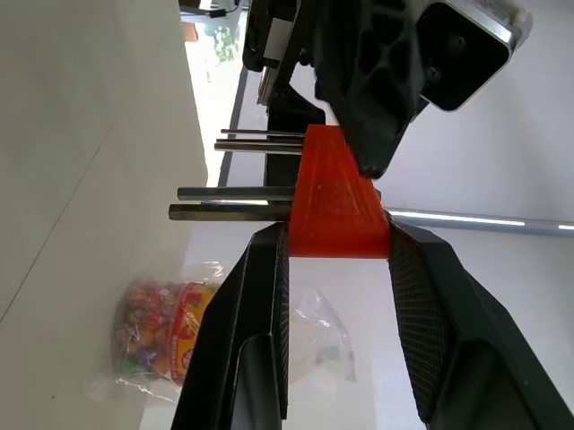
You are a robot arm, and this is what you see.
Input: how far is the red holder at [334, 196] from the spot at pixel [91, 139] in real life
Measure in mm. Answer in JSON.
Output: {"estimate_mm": 326}
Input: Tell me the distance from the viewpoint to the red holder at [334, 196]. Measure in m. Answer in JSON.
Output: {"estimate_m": 0.101}
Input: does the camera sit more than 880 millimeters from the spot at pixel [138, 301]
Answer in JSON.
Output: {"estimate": false}
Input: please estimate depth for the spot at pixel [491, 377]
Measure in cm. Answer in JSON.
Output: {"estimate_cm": 5.7}
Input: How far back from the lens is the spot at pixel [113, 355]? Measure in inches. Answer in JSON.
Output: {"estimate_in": 15.7}
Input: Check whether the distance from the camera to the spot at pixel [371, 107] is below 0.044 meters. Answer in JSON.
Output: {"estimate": false}
